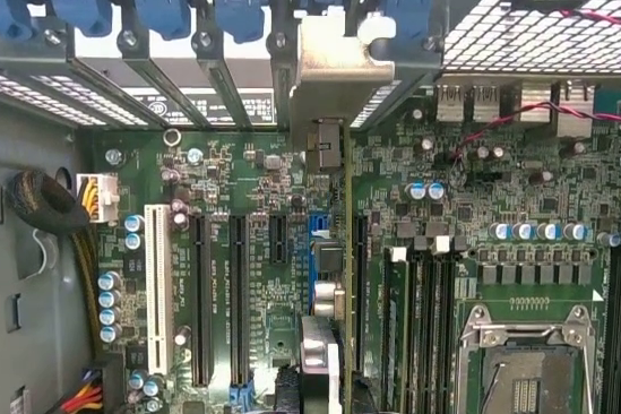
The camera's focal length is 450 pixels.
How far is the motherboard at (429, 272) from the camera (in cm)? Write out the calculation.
Actual size ~ 27.5 cm
Edges: (100, 247), (608, 286)
Size in the image = sqrt((608 - 100)**2 + (286 - 247)**2) = 509 px
Distance from the camera = focal length * actual size / size in the image = 450 * 27.5 / 509 = 24.3 cm
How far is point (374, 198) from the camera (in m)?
0.234
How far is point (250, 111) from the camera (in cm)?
19.3
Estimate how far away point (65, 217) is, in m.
0.178
